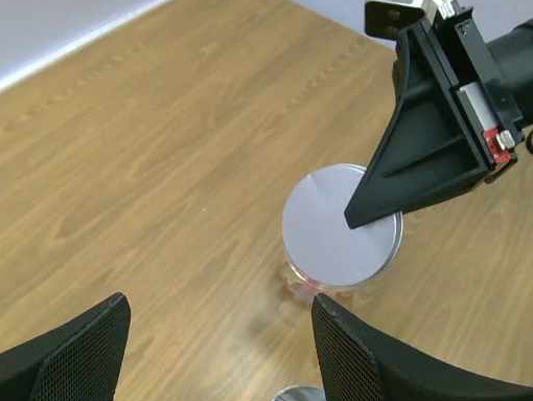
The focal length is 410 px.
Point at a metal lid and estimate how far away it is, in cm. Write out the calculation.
Position in the image: (335, 255)
Opposite edges: (301, 181), (374, 275)
Apparent size = √((374 − 301)² + (275 − 181)²) = 119 px
Physical size ≈ 8.0 cm
Depth = focal length × physical size ÷ apparent size = 410 × 8.0 ÷ 119 = 27.6 cm
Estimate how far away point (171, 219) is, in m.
0.443
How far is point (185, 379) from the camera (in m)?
0.357
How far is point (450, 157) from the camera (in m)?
0.237
